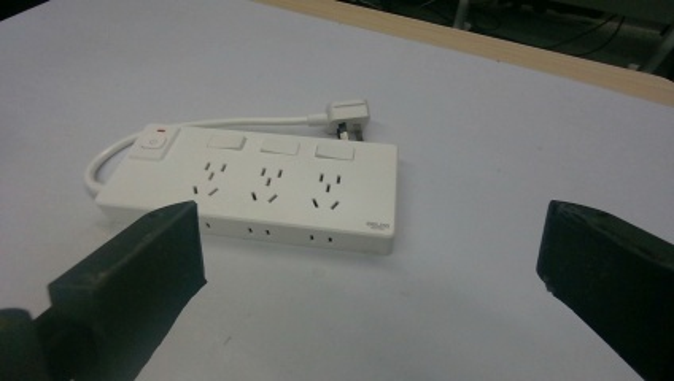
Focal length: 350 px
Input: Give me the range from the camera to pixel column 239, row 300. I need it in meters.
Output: Around 0.223 m.
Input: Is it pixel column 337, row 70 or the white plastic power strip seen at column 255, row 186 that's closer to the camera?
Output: The white plastic power strip seen at column 255, row 186.
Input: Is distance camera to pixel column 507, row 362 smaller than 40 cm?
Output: Yes.
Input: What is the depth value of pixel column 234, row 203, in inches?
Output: Around 9.5 in.
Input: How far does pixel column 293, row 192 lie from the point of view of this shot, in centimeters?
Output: Around 24.7 cm.
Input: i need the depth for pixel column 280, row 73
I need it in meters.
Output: Around 0.383 m.
